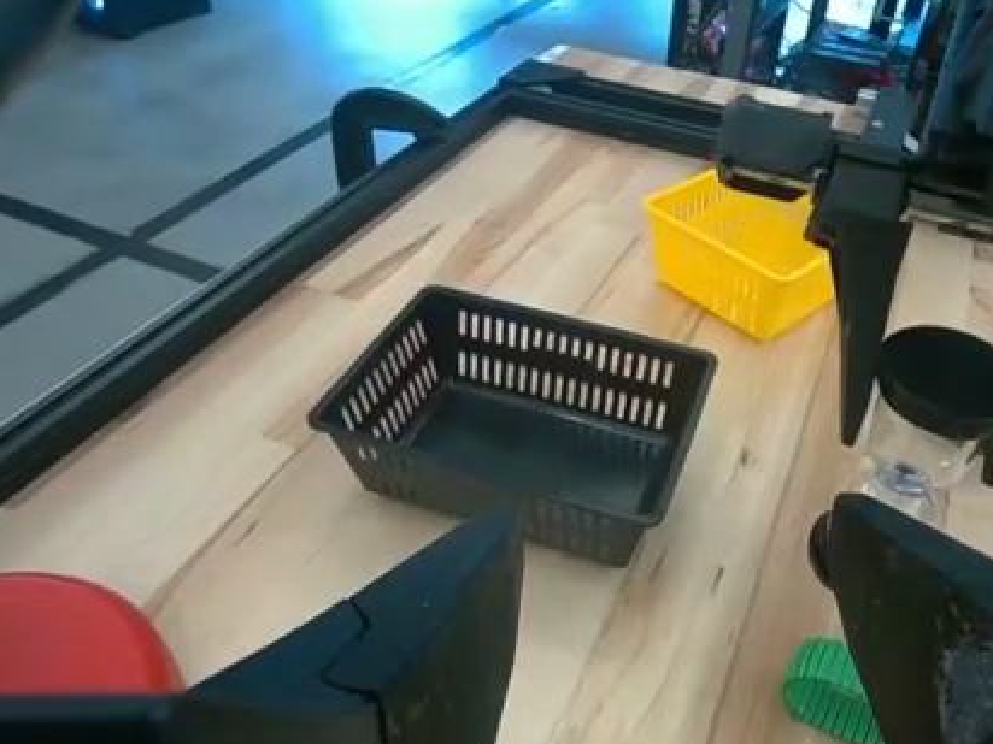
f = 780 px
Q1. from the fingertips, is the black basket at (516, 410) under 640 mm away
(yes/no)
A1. Yes

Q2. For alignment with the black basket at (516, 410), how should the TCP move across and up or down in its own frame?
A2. Left 63 mm; down 94 mm

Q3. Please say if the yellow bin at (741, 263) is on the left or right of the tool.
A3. right

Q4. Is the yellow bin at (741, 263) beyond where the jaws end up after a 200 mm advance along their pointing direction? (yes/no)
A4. Yes

